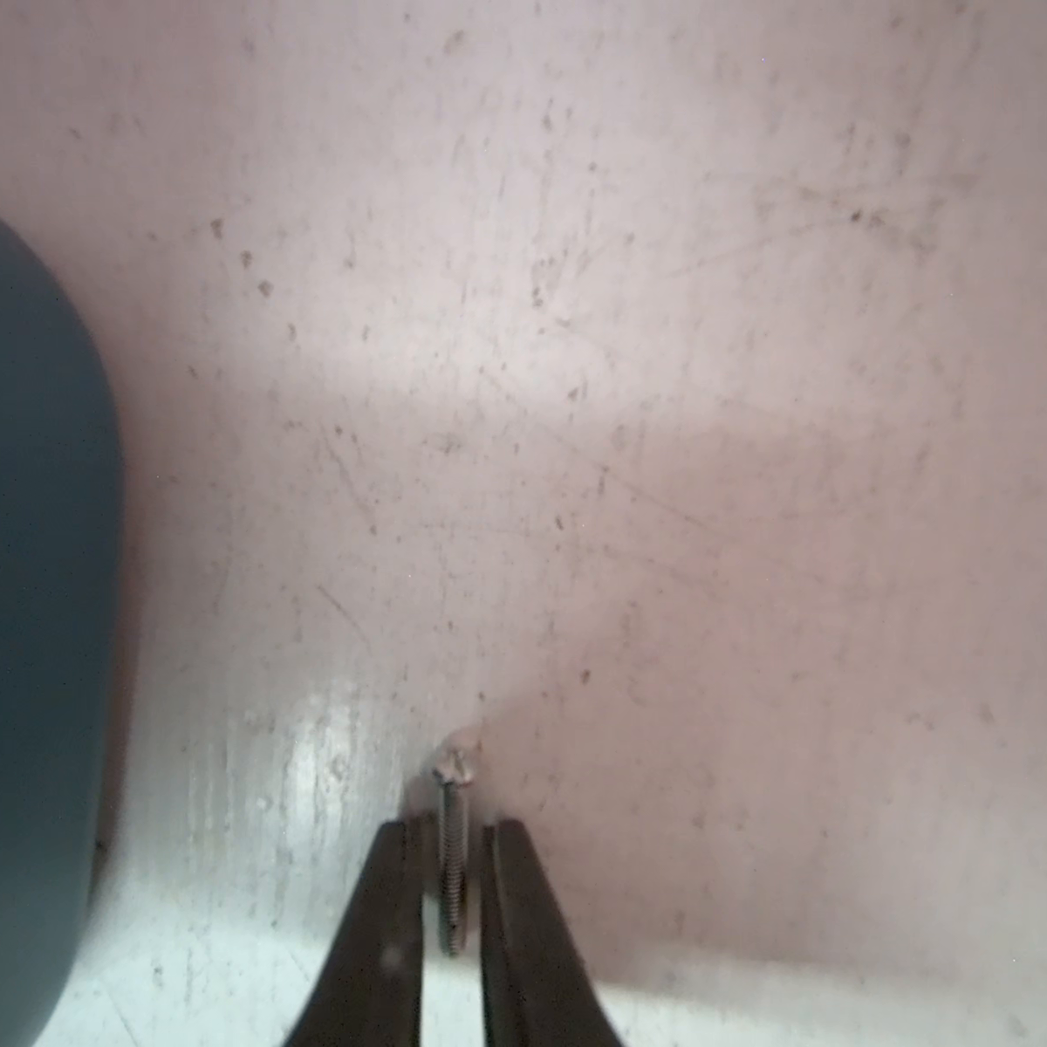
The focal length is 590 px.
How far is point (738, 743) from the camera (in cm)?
9.3
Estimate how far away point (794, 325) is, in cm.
8.5
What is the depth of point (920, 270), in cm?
8.3
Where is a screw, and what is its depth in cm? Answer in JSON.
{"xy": [453, 776], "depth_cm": 9.3}
